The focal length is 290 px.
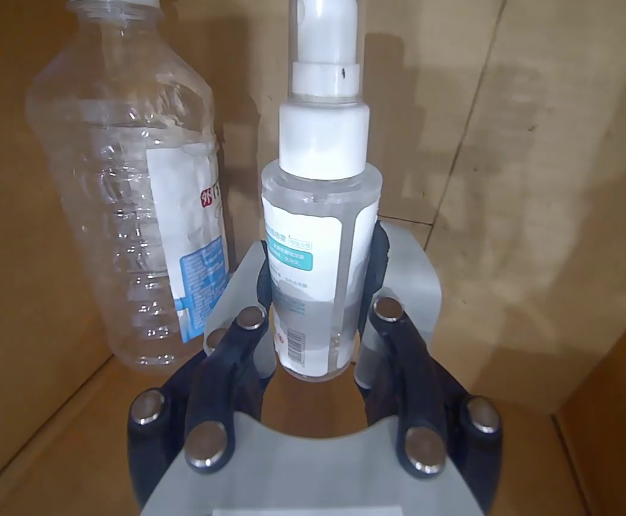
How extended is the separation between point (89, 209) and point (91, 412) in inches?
4.36

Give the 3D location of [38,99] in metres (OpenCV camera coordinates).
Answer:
(-0.100, -0.057, 0.099)

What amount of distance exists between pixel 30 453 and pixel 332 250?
6.81 inches

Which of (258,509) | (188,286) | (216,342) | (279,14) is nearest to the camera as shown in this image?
(258,509)

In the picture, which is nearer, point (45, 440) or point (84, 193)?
point (84, 193)

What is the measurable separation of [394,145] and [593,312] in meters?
0.13

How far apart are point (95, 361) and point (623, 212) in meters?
0.27

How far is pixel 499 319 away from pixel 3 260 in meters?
0.23

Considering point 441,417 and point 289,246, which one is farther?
point 289,246

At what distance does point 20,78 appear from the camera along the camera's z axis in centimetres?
10.2

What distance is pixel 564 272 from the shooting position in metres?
0.13

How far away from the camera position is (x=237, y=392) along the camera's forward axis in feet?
0.23

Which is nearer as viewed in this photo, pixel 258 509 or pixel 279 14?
pixel 258 509

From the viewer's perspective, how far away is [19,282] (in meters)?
0.12

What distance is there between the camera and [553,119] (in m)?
0.10

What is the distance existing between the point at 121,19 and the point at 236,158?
0.07 meters

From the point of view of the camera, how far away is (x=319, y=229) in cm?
8.7

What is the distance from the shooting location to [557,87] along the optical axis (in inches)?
3.74

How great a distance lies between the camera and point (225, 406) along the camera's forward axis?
0.217 ft

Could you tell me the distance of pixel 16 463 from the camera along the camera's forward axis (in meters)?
0.13

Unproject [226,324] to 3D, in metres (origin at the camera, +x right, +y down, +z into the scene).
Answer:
(-0.027, 0.021, 0.091)

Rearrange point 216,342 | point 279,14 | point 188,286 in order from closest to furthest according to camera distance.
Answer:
point 216,342 < point 279,14 < point 188,286

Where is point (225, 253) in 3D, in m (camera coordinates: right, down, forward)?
(-0.046, -0.002, 0.151)
